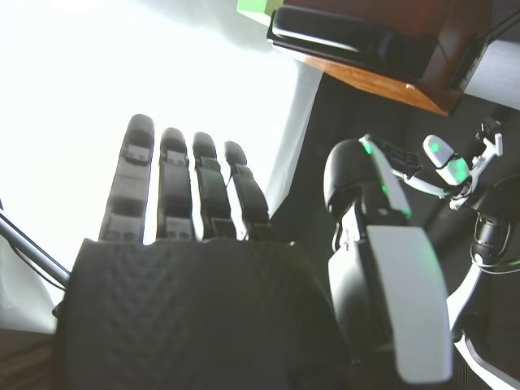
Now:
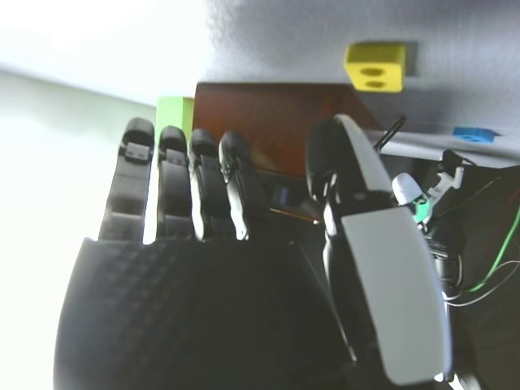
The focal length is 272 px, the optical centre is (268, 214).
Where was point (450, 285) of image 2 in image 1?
[491, 253]
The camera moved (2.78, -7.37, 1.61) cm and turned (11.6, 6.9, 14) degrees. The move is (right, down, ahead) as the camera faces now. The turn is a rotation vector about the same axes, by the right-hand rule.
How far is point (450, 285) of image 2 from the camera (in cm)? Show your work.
In image 1: (491, 253)
Lens distortion: too large to triangulate
Depth ≈ 67.3 cm
